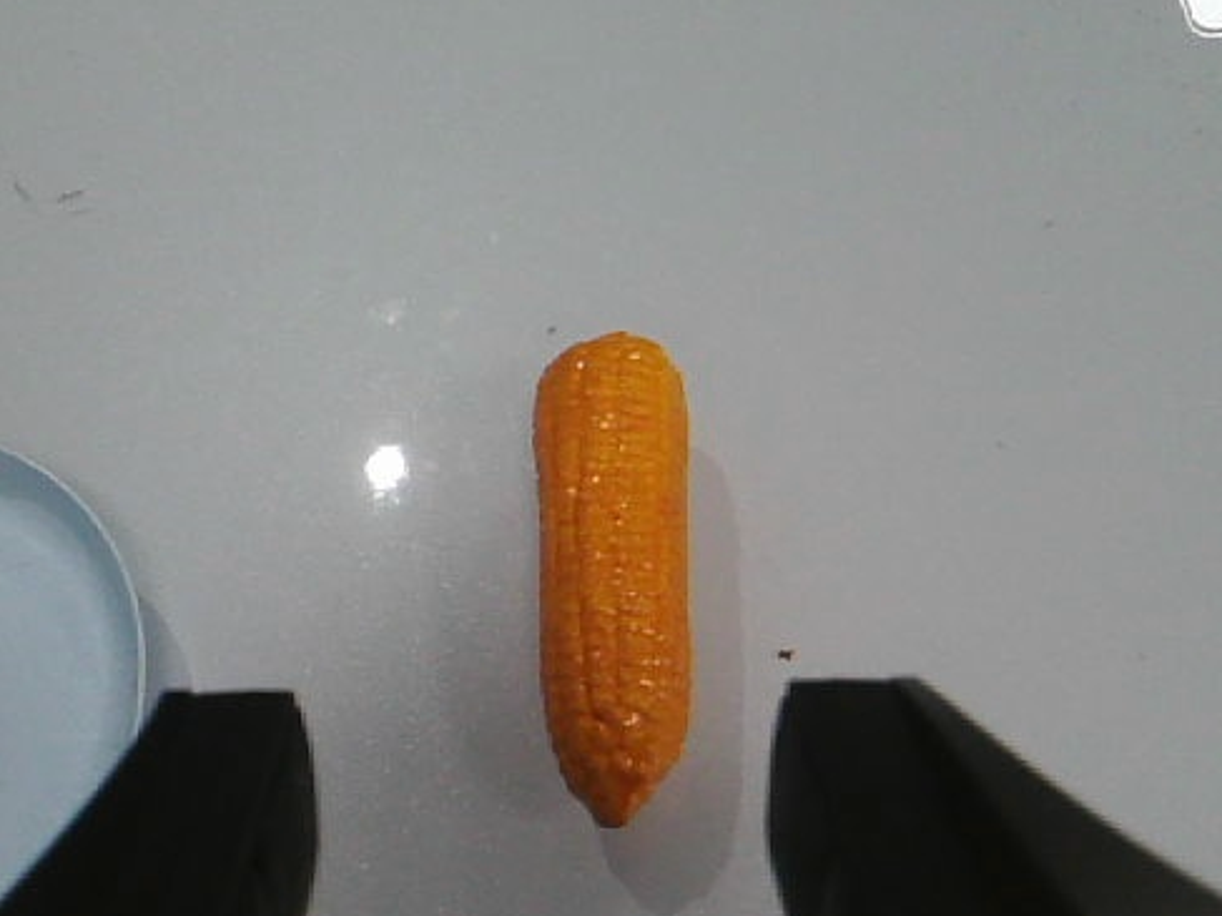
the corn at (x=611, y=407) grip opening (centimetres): 4
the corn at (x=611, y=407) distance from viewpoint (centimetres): 34
